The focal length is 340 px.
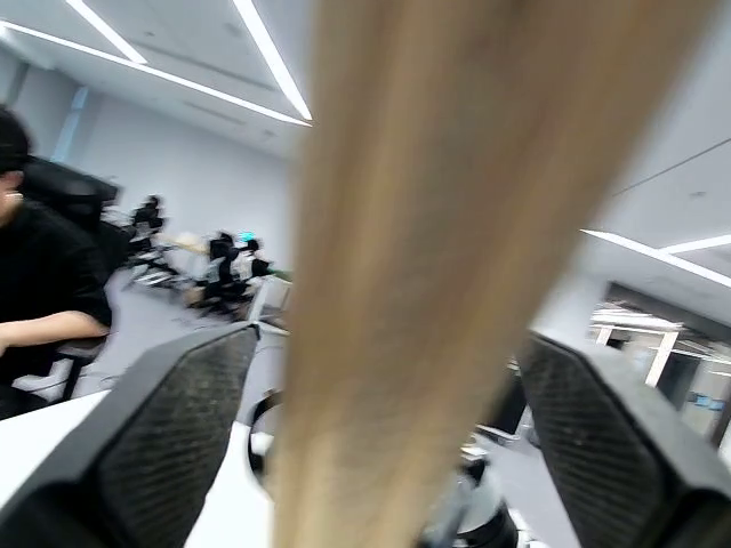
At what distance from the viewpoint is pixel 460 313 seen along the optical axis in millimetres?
53

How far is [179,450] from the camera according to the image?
0.06 metres

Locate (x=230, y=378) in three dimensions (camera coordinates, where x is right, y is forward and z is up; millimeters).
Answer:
(-34, 81, -18)

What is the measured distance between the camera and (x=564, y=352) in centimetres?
7.1

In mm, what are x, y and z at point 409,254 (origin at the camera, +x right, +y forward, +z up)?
(4, 45, 6)

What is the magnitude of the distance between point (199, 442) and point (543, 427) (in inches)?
2.89

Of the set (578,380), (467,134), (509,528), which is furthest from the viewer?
(509,528)

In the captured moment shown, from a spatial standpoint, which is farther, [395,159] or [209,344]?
[209,344]

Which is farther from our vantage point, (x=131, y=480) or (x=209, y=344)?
(x=209, y=344)

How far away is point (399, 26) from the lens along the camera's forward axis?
0.04 m

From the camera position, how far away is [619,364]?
0.07 metres

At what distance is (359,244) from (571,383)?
52 mm

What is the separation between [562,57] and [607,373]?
0.168 feet

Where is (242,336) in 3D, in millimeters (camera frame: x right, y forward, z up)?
(-34, 88, -9)

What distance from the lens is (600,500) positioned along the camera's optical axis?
0.200 feet

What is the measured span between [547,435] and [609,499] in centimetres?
2.0

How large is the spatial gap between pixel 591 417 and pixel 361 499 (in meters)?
0.06

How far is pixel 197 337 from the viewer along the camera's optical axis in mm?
74

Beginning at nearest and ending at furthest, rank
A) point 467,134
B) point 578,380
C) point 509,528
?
1. point 467,134
2. point 578,380
3. point 509,528

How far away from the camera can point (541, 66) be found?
0.141 feet

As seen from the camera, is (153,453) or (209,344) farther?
(209,344)

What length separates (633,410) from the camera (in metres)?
0.06

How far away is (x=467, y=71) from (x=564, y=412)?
64 mm
